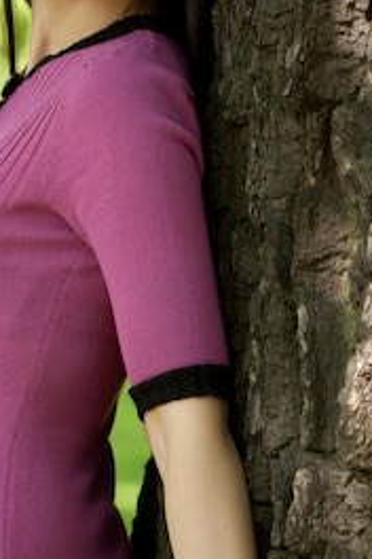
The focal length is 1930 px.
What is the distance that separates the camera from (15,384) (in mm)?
2161

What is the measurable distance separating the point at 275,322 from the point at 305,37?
312mm

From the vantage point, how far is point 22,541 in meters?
2.15

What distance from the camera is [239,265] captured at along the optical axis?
86.3 inches

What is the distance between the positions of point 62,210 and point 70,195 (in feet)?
0.09

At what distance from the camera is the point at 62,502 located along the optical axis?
2.18 metres

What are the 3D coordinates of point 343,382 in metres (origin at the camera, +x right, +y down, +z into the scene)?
(0.17, 0.11, 2.06)

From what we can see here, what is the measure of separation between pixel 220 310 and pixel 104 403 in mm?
200

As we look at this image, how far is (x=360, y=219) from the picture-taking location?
2050 millimetres

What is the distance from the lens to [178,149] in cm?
210

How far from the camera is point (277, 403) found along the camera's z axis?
2115 millimetres

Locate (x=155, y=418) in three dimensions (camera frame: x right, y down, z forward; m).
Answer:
(-0.03, 0.15, 2.03)

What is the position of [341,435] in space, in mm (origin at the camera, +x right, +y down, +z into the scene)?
(164, 164, 2039)

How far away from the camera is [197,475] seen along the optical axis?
2.01 m

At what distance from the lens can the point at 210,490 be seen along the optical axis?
6.59 ft

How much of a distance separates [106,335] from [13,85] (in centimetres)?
41

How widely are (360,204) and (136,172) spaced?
24cm

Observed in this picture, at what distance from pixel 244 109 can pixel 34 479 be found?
480 mm
